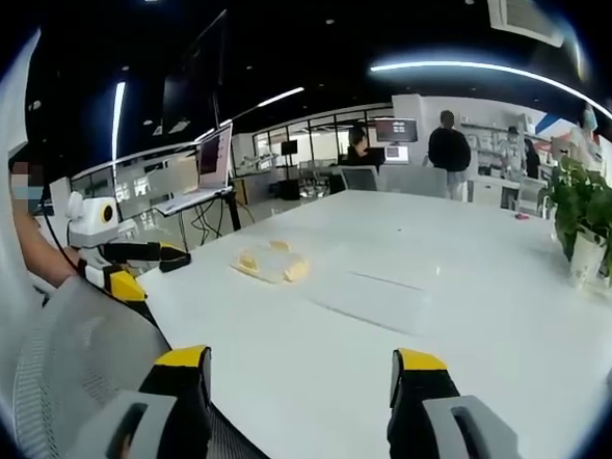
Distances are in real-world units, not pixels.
(1) Distance from pixel (435, 224) to pixel (285, 325)?
Solution: The direct distance between pixel (285, 325) and pixel (435, 224) works out to 57.0 cm.
(2) Less than 10 cm between the lens and pixel (455, 349)? Answer yes or no.
Solution: No.
(3) How far do you reckon pixel (117, 290) is from pixel (308, 152)?
Solution: The distance from pixel (117, 290) to pixel (308, 152) is 597.0 cm.
(4) Okay, how far behind pixel (285, 325) does pixel (372, 107) sit?
Solution: Seen from the camera, pixel (372, 107) lies further off than pixel (285, 325) by about 468.9 cm.
(5) Depth of pixel (435, 224) from the viewer?
Solution: The distance between the camera and pixel (435, 224) comes out to 61.1 cm.
